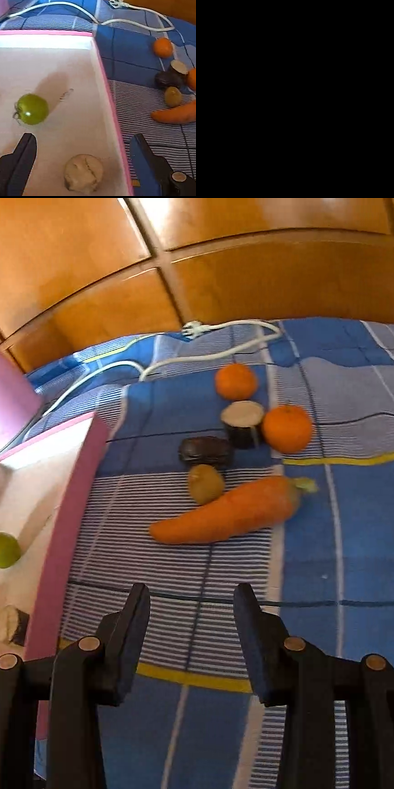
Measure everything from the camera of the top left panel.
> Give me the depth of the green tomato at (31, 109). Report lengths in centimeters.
From the lens, the green tomato at (31, 109) is about 18.5 centimeters away.
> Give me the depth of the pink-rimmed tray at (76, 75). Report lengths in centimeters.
From the lens, the pink-rimmed tray at (76, 75) is about 26.8 centimeters away.
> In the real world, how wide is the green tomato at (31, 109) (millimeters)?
In reality, the green tomato at (31, 109) is 34 millimeters wide.
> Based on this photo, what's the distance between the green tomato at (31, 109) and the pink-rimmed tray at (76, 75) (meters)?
distance from the green tomato at (31, 109) to the pink-rimmed tray at (76, 75) is roughly 0.098 meters
